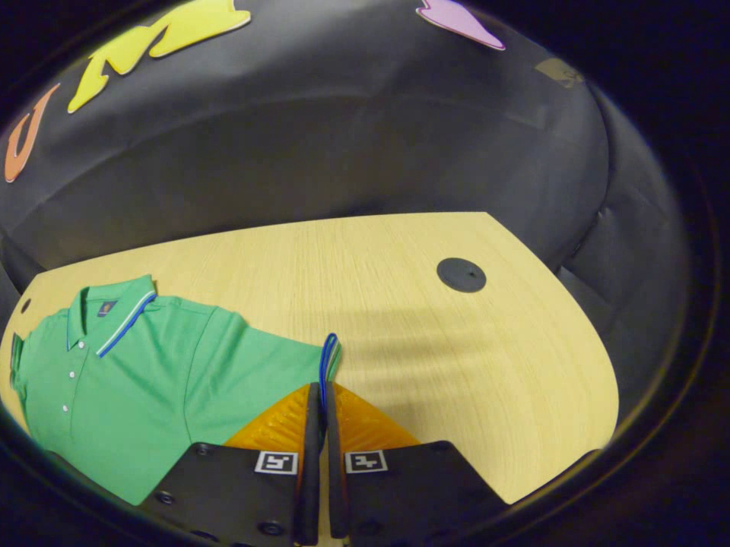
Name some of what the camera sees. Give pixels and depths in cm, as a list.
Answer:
- shirt [150, 387]: 11.1 cm
- tabletop [399, 294]: 21.5 cm

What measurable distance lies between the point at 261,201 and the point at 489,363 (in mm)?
328

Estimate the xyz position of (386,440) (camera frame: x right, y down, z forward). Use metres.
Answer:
(0.013, 0.076, 0.077)

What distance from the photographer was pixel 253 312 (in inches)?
7.49

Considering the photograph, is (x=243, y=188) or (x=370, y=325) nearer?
(x=370, y=325)

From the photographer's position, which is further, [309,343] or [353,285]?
[353,285]

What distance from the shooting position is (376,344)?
172 millimetres

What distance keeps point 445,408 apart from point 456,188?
1.076 feet

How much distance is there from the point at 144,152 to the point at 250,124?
0.514ft

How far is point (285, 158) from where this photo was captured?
0.257 m

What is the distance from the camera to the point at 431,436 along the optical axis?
11.5cm

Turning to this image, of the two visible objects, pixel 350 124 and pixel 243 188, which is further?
pixel 243 188

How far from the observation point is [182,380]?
0.407ft

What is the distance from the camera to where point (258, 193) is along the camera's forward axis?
0.930 feet

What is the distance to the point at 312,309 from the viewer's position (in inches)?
7.77

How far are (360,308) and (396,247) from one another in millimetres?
106

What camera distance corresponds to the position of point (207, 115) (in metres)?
0.183

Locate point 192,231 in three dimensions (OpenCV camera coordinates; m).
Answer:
(-0.253, -0.075, 0.293)
